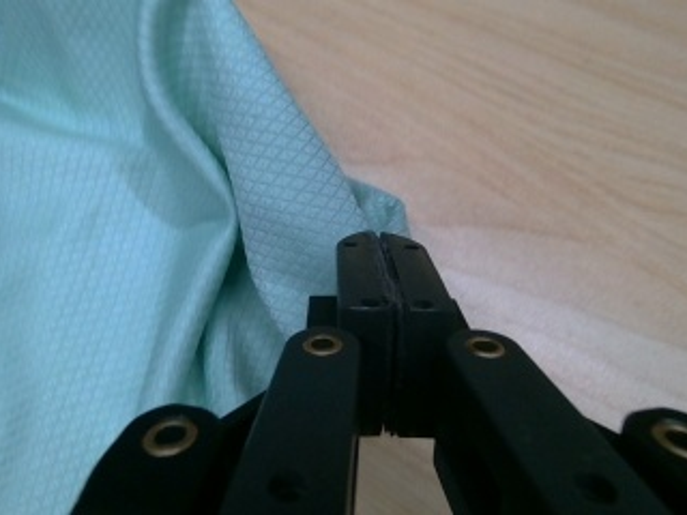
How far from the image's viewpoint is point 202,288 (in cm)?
11.1

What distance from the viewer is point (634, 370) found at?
129mm

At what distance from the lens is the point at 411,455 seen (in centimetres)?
12.0

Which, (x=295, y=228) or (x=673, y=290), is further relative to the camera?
(x=673, y=290)

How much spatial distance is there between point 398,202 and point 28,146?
119mm

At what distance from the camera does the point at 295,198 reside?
117 millimetres

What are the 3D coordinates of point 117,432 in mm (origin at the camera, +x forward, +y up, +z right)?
(118, -45, -58)

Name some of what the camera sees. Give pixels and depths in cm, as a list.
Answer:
- cloth (46, 215): 13.5 cm

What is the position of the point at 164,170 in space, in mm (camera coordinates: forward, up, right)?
(141, 27, -55)

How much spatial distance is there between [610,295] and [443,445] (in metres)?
0.090

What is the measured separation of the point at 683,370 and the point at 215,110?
149 millimetres

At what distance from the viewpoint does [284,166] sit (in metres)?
0.120

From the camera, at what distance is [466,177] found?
15.3 cm

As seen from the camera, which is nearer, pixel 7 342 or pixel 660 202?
pixel 7 342

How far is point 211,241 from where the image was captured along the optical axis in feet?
0.387

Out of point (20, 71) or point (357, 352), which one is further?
point (20, 71)

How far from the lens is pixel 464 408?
6.5cm

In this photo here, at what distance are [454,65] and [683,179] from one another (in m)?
0.086
